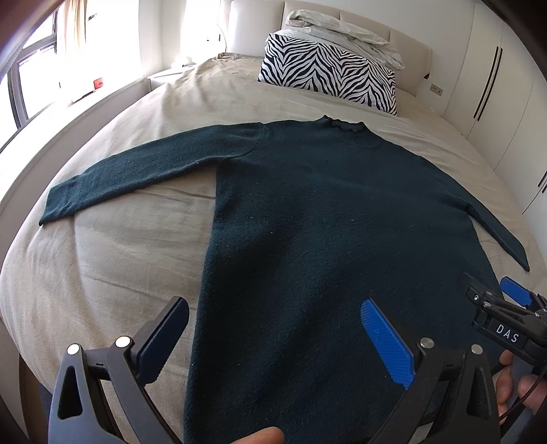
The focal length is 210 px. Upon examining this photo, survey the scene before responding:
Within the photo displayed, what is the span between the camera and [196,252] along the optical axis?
0.204 m

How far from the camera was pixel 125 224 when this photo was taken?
208mm

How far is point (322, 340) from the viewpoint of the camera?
0.165 meters

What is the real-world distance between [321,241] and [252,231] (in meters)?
0.076

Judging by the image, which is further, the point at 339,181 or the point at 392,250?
the point at 339,181

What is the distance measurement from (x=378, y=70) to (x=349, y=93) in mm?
227

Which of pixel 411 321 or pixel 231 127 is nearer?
pixel 411 321

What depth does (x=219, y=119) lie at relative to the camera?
0.395 meters

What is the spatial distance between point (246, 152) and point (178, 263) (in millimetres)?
206

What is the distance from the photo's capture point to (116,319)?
0.147 metres

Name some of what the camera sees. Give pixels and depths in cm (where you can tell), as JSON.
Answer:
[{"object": "dark teal knit sweater", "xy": [324, 212], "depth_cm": 25.6}, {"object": "bright window", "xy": [40, 69]}, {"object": "zebra-print pillow", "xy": [328, 71], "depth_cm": 62.2}, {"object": "beige bed", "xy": [113, 259], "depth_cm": 18.1}]

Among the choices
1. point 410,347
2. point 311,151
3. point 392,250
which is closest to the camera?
point 410,347

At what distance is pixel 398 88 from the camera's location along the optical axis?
4.147 ft

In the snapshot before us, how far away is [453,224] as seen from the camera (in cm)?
28.2

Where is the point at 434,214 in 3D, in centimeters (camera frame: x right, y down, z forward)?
(28.0, -3.8, 28.9)

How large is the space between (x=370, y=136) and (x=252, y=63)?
114.0 centimetres

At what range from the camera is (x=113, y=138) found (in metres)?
0.323

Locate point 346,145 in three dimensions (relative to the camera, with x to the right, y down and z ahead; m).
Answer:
(0.146, -0.183, 0.378)
